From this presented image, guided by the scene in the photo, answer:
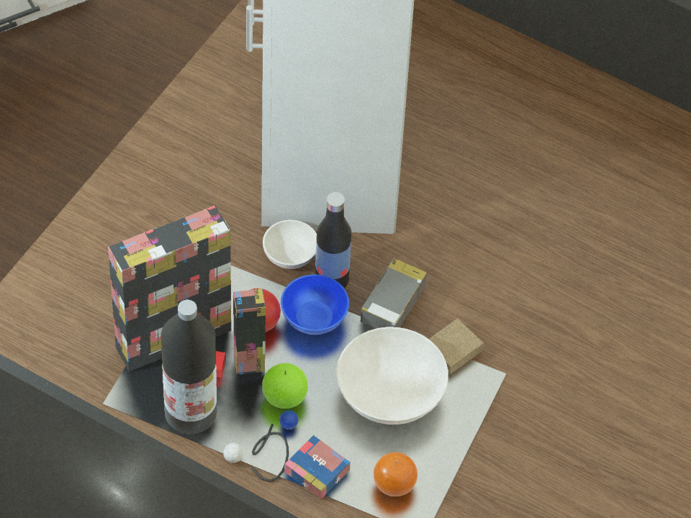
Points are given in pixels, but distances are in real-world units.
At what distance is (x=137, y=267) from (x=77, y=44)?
1.78 meters

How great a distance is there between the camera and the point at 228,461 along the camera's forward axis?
164.23 inches

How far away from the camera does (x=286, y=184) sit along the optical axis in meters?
4.36

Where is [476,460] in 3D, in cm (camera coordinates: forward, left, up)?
(420.4, -22.0, -33.8)

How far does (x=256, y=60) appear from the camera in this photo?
4.70 meters

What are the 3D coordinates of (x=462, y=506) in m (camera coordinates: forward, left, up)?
(4.152, -0.193, -0.409)

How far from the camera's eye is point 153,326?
13.818 feet

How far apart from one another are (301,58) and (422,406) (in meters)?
0.63

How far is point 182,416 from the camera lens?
164.20 inches

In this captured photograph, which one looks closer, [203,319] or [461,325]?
[203,319]

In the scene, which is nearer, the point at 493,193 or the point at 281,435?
the point at 281,435

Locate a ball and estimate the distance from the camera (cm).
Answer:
(288, 419), 420.2 cm

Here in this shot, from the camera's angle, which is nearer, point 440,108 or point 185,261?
point 185,261

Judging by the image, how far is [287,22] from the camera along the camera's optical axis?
13.181 ft

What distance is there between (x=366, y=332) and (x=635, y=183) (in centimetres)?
62.4

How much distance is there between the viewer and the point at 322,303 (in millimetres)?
4373

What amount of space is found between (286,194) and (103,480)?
81.6cm

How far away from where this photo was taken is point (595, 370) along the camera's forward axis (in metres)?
4.32
